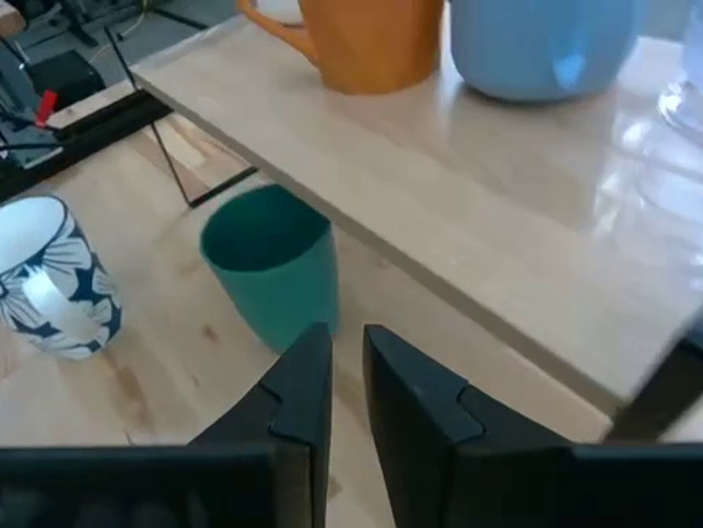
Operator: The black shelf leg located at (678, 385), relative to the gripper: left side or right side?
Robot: right
